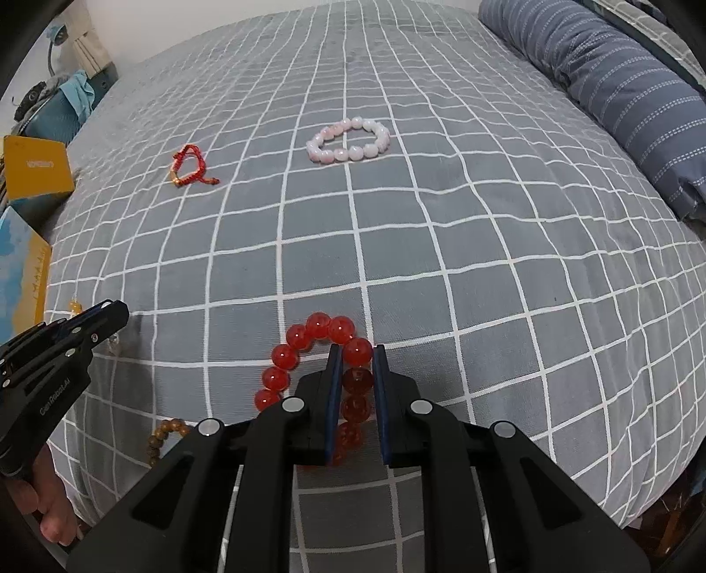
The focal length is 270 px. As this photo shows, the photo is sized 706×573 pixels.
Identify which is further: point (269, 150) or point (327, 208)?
point (269, 150)

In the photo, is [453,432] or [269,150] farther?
[269,150]

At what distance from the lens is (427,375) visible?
13.4 cm

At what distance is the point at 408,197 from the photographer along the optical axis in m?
0.18

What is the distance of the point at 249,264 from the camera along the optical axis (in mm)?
161

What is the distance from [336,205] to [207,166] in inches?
5.96

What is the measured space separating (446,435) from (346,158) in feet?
0.66

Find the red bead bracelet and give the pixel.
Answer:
(308,334)

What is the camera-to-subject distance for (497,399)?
0.12 metres

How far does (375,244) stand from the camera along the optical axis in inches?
6.48

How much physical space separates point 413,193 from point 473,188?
1.95 inches

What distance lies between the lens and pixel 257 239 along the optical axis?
0.17 metres

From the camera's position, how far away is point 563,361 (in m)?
0.13

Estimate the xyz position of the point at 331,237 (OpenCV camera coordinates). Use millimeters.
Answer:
(-18, -31, 168)

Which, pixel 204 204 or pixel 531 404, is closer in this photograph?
pixel 531 404

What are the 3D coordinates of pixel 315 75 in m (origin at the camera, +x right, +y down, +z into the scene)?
(-0.069, -0.328, 0.324)

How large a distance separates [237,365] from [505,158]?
0.876ft

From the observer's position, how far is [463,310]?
147 millimetres
